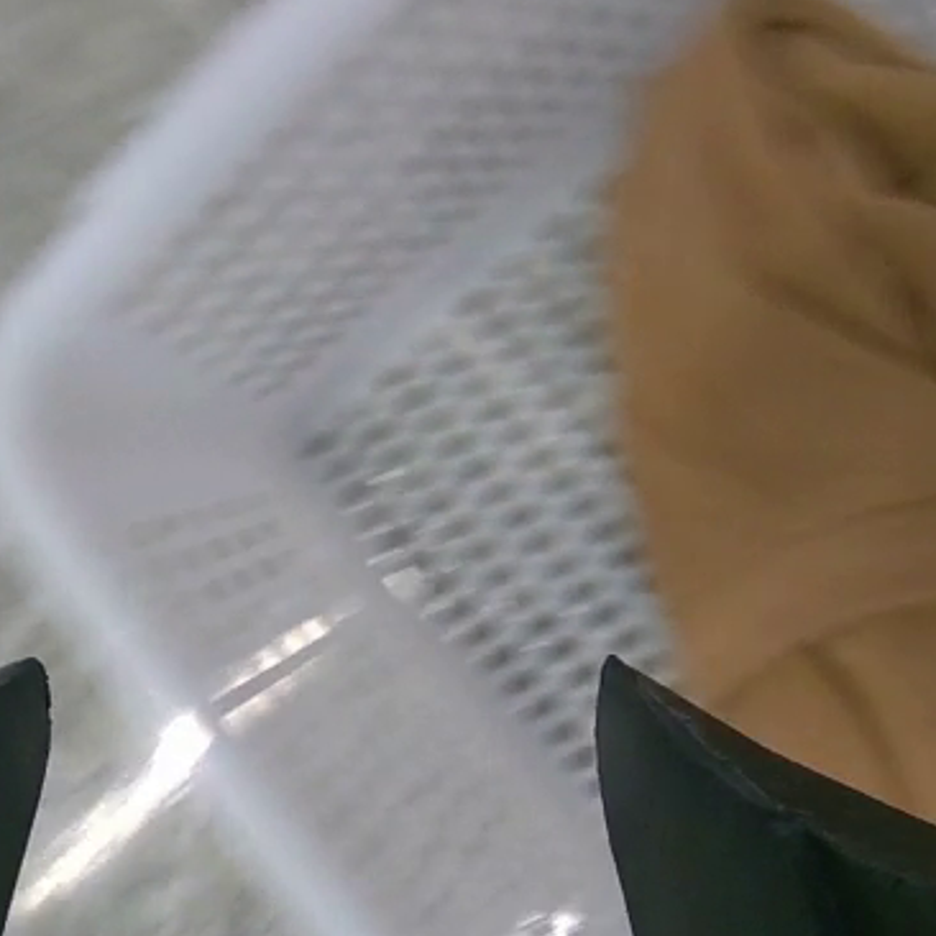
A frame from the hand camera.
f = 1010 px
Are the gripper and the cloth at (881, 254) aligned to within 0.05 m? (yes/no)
No.

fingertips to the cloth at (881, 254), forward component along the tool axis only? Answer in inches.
4.7 in.

